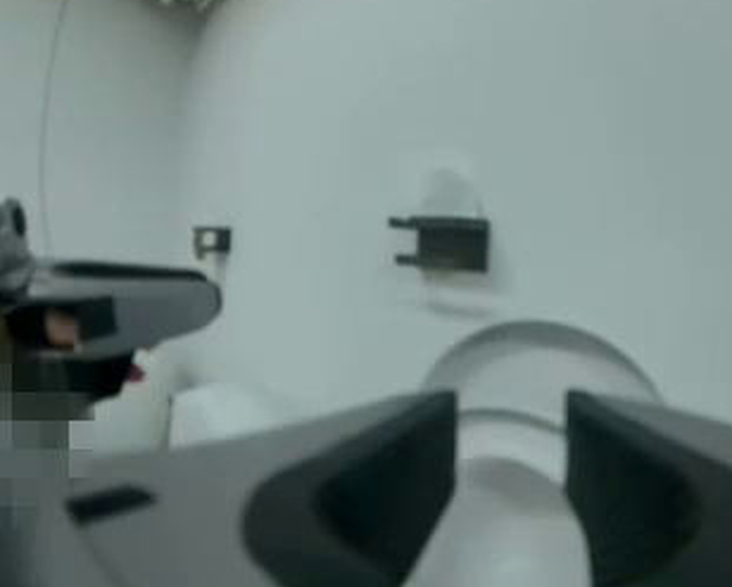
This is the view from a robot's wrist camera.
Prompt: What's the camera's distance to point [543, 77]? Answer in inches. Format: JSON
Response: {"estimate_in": 19.7}

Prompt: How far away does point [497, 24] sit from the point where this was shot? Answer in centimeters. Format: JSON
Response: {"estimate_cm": 55.7}

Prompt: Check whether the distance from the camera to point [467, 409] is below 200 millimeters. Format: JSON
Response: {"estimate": false}

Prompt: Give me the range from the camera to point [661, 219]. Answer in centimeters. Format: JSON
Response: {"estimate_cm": 38.5}

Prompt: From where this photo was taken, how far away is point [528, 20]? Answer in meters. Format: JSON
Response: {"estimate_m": 0.505}

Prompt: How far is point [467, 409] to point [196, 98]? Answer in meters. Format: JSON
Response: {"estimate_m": 2.389}

